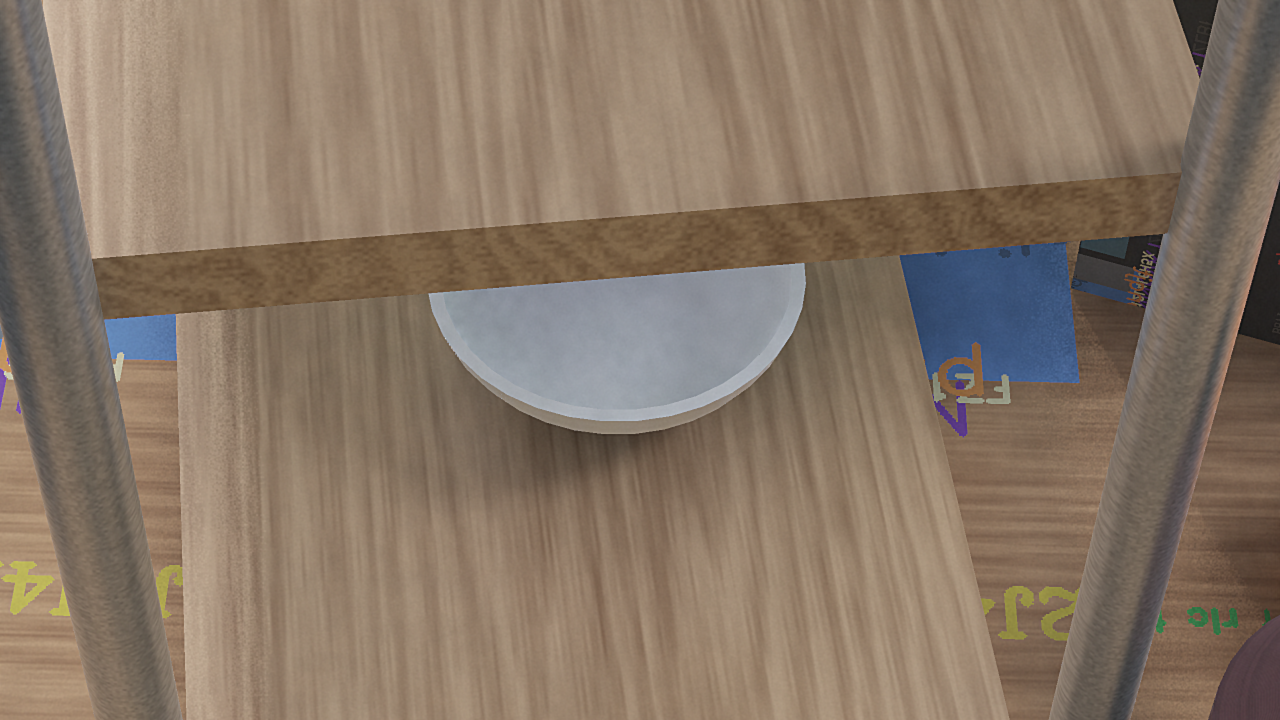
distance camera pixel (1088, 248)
25.4 inches
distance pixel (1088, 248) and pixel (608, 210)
11.0 inches
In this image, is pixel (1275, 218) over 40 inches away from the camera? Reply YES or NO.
NO
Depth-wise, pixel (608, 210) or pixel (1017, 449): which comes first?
pixel (608, 210)
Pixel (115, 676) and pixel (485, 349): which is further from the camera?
pixel (485, 349)
